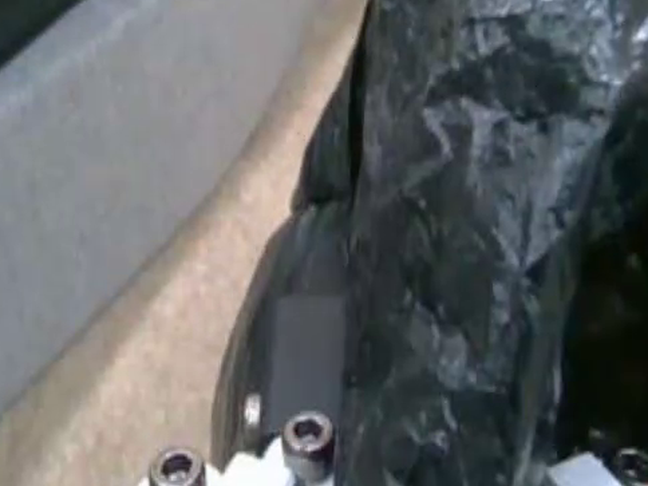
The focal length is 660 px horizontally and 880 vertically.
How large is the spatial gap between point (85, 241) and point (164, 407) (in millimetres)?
110

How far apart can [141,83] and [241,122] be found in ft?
0.530

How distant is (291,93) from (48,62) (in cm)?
34.9

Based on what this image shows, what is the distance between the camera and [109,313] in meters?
0.530

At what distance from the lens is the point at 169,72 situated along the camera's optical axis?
51.3 centimetres

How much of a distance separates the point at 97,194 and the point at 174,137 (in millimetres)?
86

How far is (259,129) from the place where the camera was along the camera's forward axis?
2.254 ft

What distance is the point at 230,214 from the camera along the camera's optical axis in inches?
23.96

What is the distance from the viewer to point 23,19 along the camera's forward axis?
1.285 ft

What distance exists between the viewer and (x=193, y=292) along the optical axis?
55.1 cm

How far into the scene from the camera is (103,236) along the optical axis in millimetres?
498

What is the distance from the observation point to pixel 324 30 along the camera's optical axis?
0.812m

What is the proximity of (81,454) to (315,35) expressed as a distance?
1.590 feet

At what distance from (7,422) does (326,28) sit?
0.511 m

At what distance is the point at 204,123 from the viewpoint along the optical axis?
0.578m

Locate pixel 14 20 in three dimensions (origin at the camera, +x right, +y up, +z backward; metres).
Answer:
(-0.184, 0.099, -0.384)

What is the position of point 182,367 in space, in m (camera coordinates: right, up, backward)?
(-0.110, -0.073, -0.506)

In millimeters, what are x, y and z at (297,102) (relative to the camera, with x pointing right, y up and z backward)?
(-29, 115, -719)
